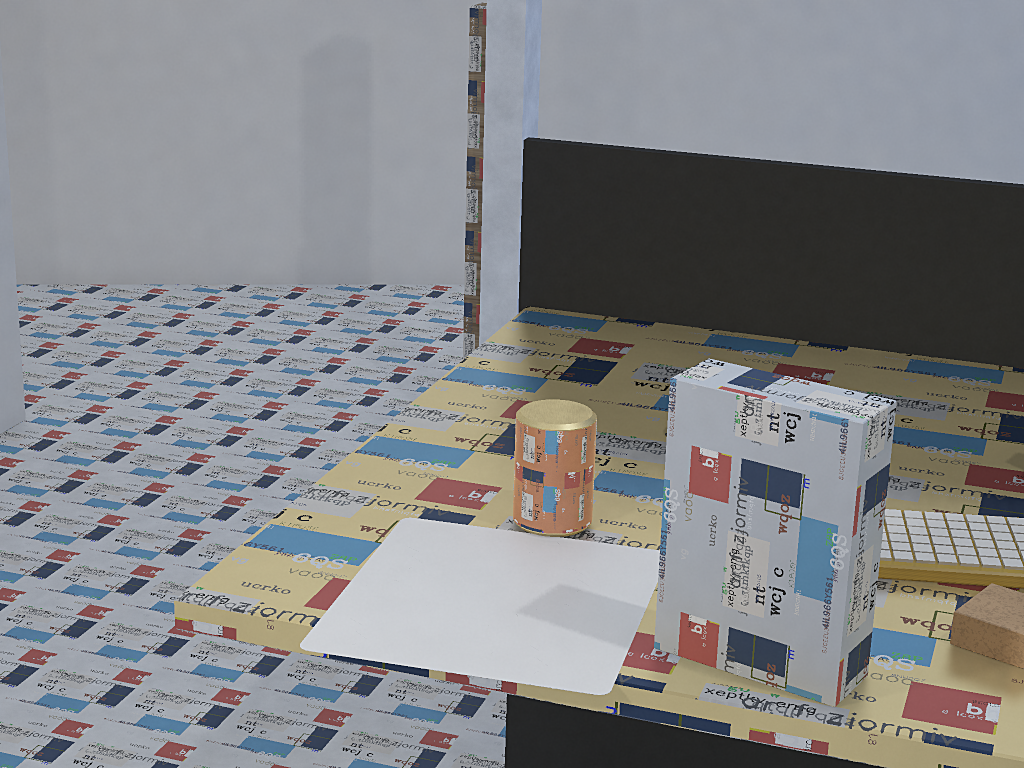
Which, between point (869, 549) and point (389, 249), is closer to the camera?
point (869, 549)

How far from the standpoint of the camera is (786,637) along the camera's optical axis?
1.344 metres

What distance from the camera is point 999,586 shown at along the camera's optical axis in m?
1.475

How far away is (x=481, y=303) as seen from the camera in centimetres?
369.7

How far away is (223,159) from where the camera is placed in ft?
16.212

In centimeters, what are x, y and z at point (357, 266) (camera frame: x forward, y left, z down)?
(508.1, 44.4, -33.8)

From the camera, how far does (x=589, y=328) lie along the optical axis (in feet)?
7.297

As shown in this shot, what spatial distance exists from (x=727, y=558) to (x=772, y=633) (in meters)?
0.066

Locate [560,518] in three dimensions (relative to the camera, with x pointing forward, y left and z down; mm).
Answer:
(1608, -44, 122)

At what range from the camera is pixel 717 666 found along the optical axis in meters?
1.387

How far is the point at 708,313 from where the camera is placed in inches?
87.78

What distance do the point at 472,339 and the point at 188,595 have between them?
2321 millimetres

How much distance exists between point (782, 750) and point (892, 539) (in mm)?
869

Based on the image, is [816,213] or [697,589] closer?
[697,589]

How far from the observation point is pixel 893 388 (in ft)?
6.687

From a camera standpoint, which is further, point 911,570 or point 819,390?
point 911,570

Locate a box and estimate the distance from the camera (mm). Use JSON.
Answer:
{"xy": [772, 527], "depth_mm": 1326}

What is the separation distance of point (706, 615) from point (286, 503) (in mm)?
2286
